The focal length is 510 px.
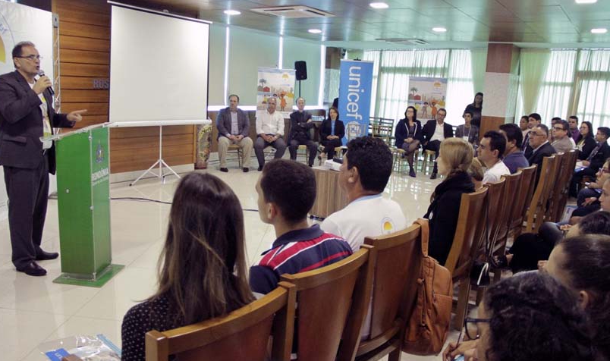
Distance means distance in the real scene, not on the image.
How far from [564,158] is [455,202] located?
3.12 m

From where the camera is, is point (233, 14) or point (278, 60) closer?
point (233, 14)

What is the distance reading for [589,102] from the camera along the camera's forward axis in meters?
11.2

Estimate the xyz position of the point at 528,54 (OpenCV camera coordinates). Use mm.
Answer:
(5076, -2854, 11701)

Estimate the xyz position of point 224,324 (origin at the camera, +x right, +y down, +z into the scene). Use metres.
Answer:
(-0.18, 0.32, 1.12)

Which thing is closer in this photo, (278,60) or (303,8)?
(303,8)

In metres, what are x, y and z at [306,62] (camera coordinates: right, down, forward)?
(0.03, -2.95, 12.79)

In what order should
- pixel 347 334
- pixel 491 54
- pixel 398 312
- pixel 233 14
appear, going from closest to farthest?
pixel 347 334 → pixel 398 312 → pixel 233 14 → pixel 491 54

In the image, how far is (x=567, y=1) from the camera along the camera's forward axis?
5.70 metres

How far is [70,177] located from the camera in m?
3.45

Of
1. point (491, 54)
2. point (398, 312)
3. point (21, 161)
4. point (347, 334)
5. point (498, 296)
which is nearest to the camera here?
point (498, 296)

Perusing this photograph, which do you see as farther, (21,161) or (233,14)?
(233,14)

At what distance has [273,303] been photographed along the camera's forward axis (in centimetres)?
125

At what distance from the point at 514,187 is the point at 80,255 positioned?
3.04 metres

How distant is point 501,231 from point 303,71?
8543 mm

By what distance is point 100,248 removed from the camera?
3665 millimetres

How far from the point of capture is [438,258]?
9.42ft

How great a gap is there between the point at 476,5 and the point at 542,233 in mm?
3766

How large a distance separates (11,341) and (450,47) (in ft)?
37.7

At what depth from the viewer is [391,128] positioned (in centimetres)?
1153

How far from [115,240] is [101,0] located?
3.88 meters

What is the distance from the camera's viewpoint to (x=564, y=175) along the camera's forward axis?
215 inches

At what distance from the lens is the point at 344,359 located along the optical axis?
70.5 inches
